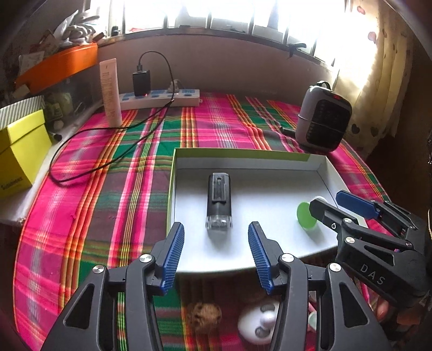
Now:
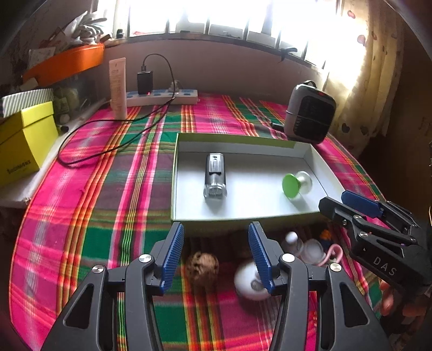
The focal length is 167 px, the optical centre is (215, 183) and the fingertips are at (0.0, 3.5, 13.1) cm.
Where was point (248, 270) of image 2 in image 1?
[253, 317]
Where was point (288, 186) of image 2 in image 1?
[304, 216]
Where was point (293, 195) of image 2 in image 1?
[310, 226]
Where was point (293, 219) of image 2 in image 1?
[310, 258]
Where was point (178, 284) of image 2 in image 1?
[179, 327]
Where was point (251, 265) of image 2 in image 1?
[256, 311]
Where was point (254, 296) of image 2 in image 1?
[258, 341]
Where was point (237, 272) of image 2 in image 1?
[241, 317]
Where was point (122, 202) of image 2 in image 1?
[114, 233]
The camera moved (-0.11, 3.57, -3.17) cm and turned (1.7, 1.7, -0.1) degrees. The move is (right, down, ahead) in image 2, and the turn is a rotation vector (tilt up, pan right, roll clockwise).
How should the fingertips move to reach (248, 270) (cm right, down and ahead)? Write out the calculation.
Same point in image 1: (253, 317)
Lens distortion: too large to triangulate
Depth by eye ≈ 12.8 cm
Right of the camera ≈ 2.9 cm
Down from the camera ≈ 7.5 cm
Offset = (right, down, depth) - fingertips = (2.9, 7.5, 12.8) - (0.0, 3.5, 13.1) = (2.9, 4.0, -0.3) cm
If I closed now, would that point be between the fingertips? no
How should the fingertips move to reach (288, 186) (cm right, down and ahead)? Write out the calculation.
Same point in image 1: (304, 216)
Lens distortion: too large to triangulate
Depth by eye ≈ 21.0 cm
Right of the camera ≈ 9.8 cm
Down from the camera ≈ 0.4 cm
Offset = (right, down, depth) - fingertips = (9.8, 0.4, 21.0) - (0.0, 3.5, 13.1) = (9.8, -3.1, 7.9) cm
If I closed now, would that point be between the fingertips? no
